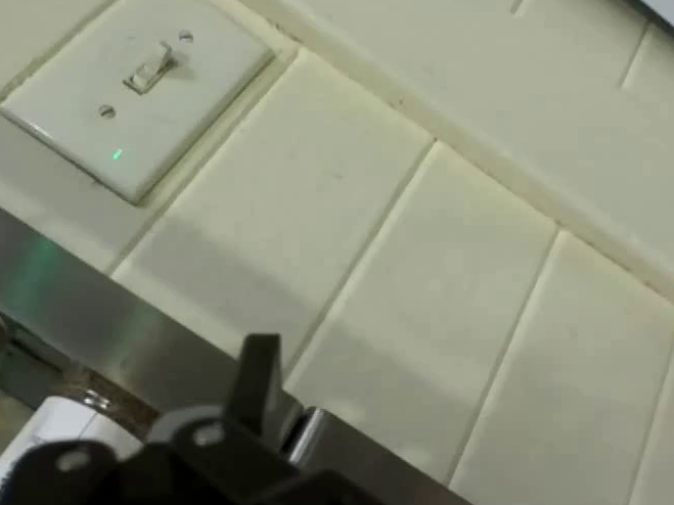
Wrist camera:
camera-to-pixel <354, 0> minus camera-to-pixel <27, 316>?
195 millimeters.
Estimate depth: pixel <200, 369>.
209 millimeters.
How far is pixel <27, 316> from pixel <502, 439>?
215 millimeters.
If I drew a straight line from pixel <51, 24> to pixel <418, 245>, how long would it be?
197 millimeters.
Depth reading at pixel <51, 24>?
345 millimeters.
Pixel <195, 212> — depth?
327 millimeters.
What depth does the camera see pixel <502, 439> at?
331 millimeters.
Pixel <418, 245> — depth?
361 millimeters.
